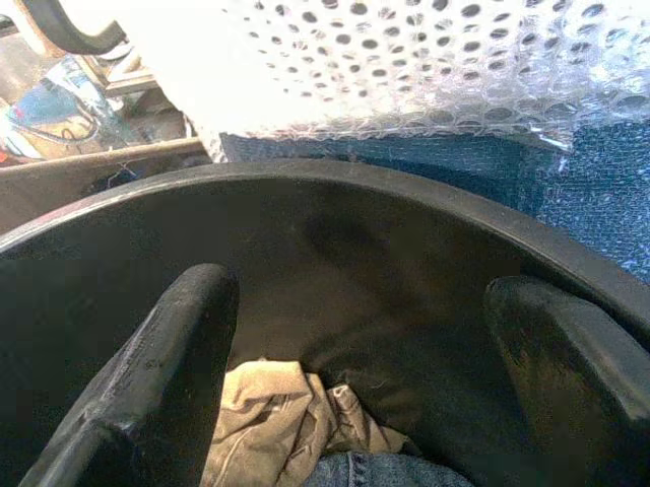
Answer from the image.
[request] pixel column 301, row 192 further from lens than pixel column 385, row 316
(Y/N)
[reply] N
[request] Check which of pixel column 519, row 223 and pixel column 314, row 170 is farther from the camera.
[reply] Pixel column 314, row 170
[request] Pick the farther one: pixel column 225, row 280 or pixel column 118, row 195.
[reply] Pixel column 118, row 195
[request] Tell me the distance from the camera to pixel column 528, row 149. [mm]
[reply] Approx. 148 millimeters
